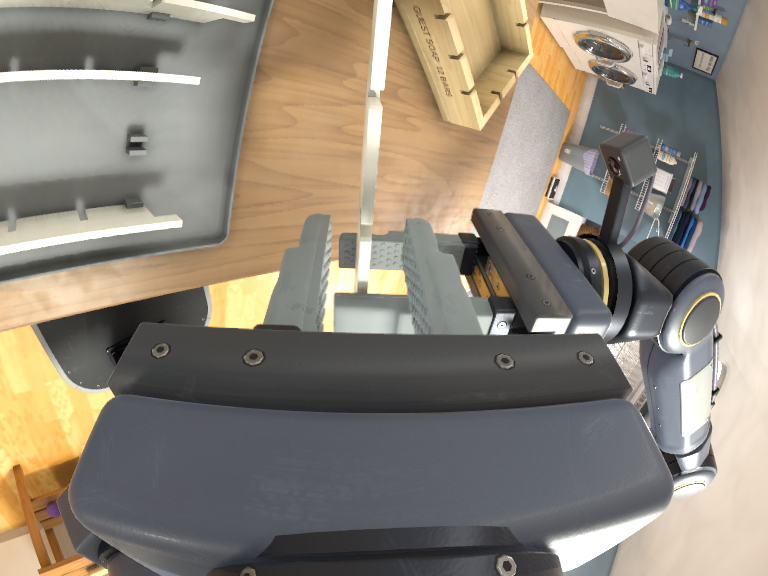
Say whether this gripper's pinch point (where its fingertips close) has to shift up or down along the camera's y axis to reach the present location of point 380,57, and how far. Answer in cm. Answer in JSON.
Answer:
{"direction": "up", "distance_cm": 5.9}

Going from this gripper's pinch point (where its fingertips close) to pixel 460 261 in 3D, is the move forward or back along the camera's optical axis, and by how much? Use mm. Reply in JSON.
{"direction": "forward", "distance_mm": 67}

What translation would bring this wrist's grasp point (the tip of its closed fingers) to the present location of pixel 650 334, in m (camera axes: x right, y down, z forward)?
(0.173, 0.051, 0.032)

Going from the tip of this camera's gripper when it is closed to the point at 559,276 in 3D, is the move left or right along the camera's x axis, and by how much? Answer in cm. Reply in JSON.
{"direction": "right", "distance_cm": 9.6}

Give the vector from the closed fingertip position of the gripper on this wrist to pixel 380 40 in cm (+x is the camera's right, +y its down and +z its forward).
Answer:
(0.6, -6.4, -4.9)

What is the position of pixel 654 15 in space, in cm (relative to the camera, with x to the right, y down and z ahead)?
(149.2, -150.3, 132.8)

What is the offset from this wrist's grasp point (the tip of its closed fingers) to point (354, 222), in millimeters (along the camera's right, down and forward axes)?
(-30, -60, 308)

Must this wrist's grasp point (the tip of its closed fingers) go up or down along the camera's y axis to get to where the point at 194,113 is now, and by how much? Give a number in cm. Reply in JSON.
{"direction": "up", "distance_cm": 11.5}

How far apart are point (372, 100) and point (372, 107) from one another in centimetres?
1.4

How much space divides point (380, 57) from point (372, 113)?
0.021m

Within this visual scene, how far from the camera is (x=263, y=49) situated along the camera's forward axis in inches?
10.54

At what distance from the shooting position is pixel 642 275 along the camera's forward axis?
185mm

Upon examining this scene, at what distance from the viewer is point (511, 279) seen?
17.8 centimetres

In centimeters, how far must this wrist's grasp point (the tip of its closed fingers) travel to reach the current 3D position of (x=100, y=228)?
17.9

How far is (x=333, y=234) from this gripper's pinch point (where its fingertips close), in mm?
297

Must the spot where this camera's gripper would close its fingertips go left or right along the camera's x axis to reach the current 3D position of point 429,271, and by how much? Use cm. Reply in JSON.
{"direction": "right", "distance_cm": 2.2}

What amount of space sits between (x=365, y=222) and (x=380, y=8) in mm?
85

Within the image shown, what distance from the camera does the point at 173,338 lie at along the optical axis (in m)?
0.071

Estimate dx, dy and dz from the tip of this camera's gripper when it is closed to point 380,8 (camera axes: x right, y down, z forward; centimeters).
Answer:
(0.6, -7.4, -5.6)

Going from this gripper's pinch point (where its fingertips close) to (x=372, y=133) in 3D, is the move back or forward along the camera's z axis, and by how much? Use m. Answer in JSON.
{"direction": "back", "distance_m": 0.028}
